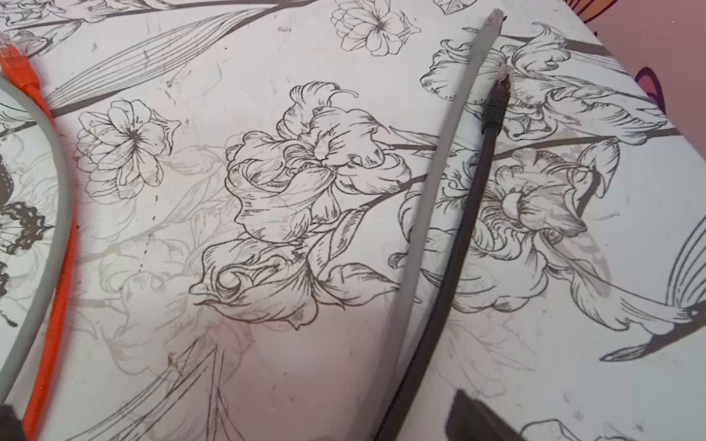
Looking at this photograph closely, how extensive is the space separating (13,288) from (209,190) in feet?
0.305

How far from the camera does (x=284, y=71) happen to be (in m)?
0.255

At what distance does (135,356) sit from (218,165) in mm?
93

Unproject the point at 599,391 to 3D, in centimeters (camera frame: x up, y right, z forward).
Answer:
(-5.7, 8.5, 19.7)

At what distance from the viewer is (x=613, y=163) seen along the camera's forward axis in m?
0.264

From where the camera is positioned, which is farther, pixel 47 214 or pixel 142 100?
pixel 142 100

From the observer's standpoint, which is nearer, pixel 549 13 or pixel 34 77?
pixel 34 77

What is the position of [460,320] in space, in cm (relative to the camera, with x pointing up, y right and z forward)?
(-3.6, 3.9, 19.8)

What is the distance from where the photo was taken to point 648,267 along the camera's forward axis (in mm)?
233

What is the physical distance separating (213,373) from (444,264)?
0.108 meters

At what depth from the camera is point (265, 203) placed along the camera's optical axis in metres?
0.206

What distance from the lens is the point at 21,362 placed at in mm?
145

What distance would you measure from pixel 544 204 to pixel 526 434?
0.332 ft

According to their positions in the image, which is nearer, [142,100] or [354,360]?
[354,360]

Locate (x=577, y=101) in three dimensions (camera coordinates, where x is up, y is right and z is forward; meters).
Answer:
(0.064, 0.120, 0.286)

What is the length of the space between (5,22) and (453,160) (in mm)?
287

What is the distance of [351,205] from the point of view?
0.216 metres

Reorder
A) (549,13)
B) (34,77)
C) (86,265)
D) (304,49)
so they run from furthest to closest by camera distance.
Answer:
(549,13), (304,49), (34,77), (86,265)

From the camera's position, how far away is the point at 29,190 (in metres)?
0.179

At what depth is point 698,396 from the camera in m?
0.205

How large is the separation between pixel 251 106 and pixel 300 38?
2.63 inches

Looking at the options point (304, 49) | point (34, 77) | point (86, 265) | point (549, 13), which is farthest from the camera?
point (549, 13)

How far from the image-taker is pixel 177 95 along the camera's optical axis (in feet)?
0.751
